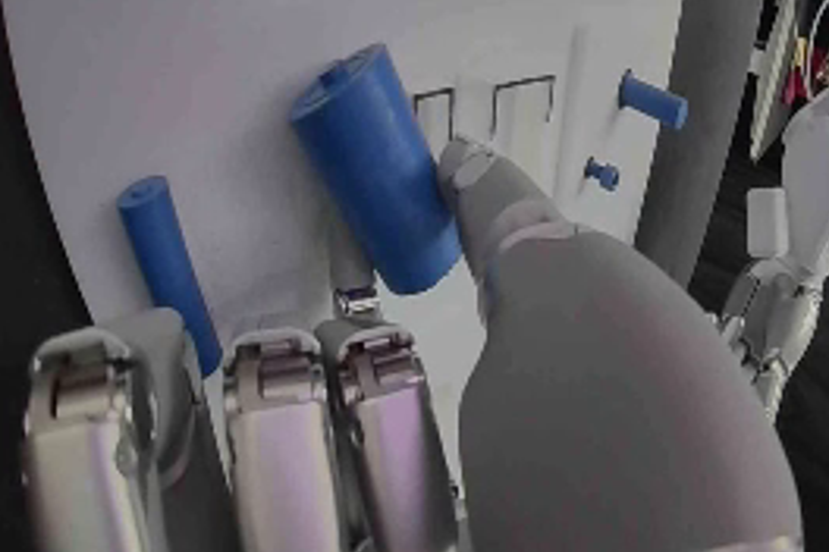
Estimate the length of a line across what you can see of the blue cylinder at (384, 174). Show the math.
Actual size ≈ 3.2 cm
Opposite edges: (334, 200), (432, 151)
Size in pixels = √((432 - 334)² + (200 - 151)²) = 110 px
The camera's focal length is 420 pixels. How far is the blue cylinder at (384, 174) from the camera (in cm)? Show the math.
Distance = focal length × actual size / size in pixels = 420 × 3.2 / 110 = 12.2 cm
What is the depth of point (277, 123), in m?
0.121
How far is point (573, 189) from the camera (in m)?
0.264
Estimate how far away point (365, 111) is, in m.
0.113
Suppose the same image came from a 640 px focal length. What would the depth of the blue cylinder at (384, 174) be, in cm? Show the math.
Distance = focal length × actual size / size in pixels = 640 × 3.2 / 110 = 18.6 cm
